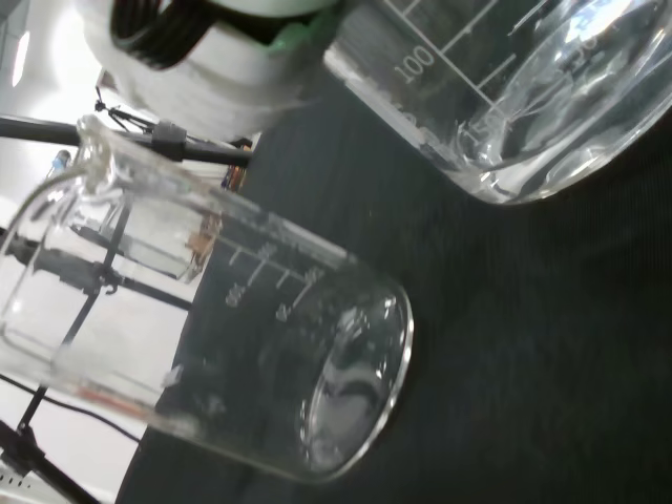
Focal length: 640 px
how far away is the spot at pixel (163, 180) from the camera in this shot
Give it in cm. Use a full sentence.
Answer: In this image, the depth of the spot at pixel (163, 180) is roughly 15.7 centimetres.
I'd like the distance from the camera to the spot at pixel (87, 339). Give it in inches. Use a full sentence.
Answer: In camera coordinates, the spot at pixel (87, 339) has a depth of 5.8 inches.
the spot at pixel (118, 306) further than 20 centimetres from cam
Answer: no
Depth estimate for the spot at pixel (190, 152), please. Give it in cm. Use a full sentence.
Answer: The spot at pixel (190, 152) lies at roughly 61.9 centimetres from the camera.
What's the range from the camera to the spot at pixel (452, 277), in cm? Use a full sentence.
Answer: In camera coordinates, the spot at pixel (452, 277) has a depth of 17.0 centimetres.
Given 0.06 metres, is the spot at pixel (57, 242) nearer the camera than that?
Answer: no
